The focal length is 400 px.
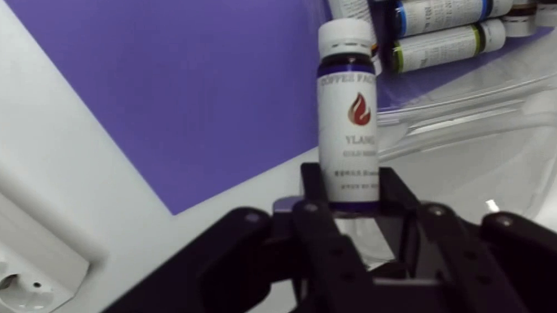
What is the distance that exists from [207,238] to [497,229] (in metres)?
0.08

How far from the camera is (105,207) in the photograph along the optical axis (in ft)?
1.08

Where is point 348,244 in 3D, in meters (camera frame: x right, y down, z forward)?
(0.017, 0.022, 0.101)

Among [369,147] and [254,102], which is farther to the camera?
[254,102]

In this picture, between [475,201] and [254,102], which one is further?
[475,201]

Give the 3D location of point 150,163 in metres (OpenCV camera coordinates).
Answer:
(-0.099, 0.006, 0.313)

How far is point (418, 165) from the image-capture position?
0.34 metres

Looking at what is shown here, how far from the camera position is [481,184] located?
359mm

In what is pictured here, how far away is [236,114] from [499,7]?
191 millimetres

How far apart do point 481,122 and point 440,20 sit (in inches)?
4.39

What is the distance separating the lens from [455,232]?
0.11m

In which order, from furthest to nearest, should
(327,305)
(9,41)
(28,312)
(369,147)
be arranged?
1. (28,312)
2. (9,41)
3. (369,147)
4. (327,305)

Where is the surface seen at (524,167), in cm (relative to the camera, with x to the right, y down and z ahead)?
(21.6, 1.0, 35.7)

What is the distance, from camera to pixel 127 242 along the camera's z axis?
1.136ft

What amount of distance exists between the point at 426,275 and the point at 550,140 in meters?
0.30

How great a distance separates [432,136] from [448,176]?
0.05 meters

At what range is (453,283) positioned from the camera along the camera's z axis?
0.300 ft

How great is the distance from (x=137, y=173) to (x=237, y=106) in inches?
3.78

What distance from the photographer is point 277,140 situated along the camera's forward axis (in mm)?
315

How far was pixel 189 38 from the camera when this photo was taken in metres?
0.27

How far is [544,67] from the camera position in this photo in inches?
12.25

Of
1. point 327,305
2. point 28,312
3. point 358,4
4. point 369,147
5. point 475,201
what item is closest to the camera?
point 327,305

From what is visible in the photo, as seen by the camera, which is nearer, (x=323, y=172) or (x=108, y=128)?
(x=323, y=172)
